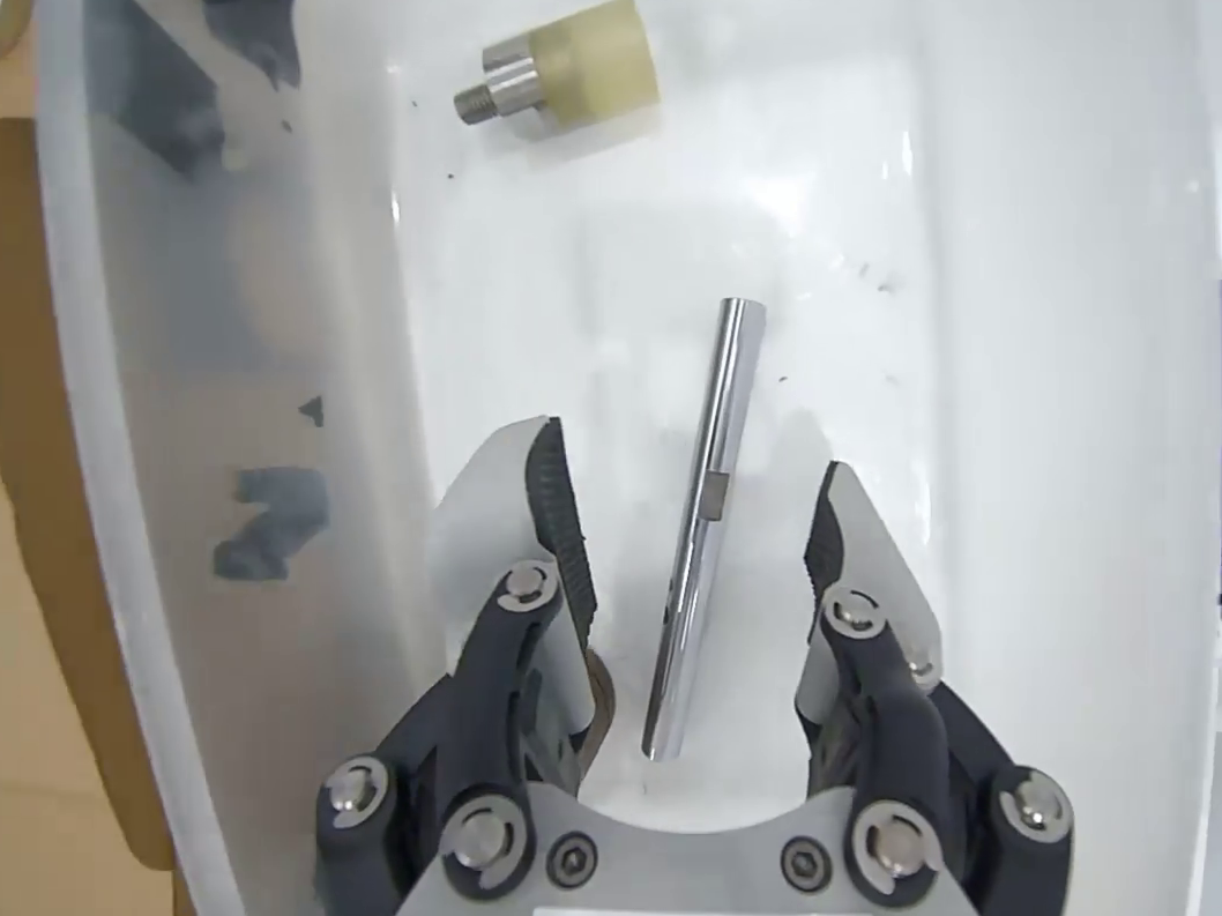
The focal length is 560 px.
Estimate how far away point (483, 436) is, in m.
0.192
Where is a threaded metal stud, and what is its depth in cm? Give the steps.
Location: (567, 76)
Edge pixels: (458, 114), (650, 46)
Span in pixels = √((650 - 458)² + (114 - 46)²) = 204 px
True span ≈ 6.1 cm
Distance = focal length · true span / span in pixels = 560 · 6.1 / 204 = 16.7 cm
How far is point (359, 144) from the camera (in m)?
0.179
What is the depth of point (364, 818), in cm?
6.8
